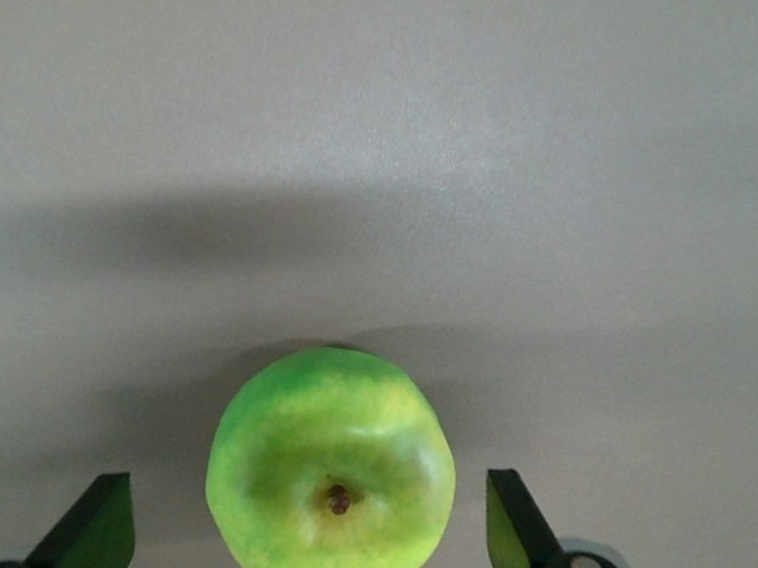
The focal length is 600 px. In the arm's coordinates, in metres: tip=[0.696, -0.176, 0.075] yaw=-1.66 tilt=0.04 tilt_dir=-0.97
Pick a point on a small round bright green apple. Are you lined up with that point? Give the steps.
Small round bright green apple: at (333, 472)
Spot straight below the gripper: (311, 454)
Gap right in the image ~ 0.007 m
Gap up in the image ~ -0.006 m
Image right, in the arm's axes = (cos(yaw), sin(yaw)) = (cos(-1.66), sin(-1.66)) = (-0.089, -0.996)
Image up, in the arm's axes = (-sin(yaw), cos(yaw)) = (0.996, -0.089)
Move = gap right * image right + gap up * image up = 0.007 * (-0.089, -0.996) + (-0.006) * (0.996, -0.089) = (-0.007, -0.006) m
Target = tip + move = (0.696, -0.176) + (-0.007, -0.006) = (0.689, -0.182) m
Length of the move = sqrt((-0.007)**2 + (-0.006)**2) = 0.009 m
Lined up (within 0.02 m)? 0.009 < 0.02, so yes
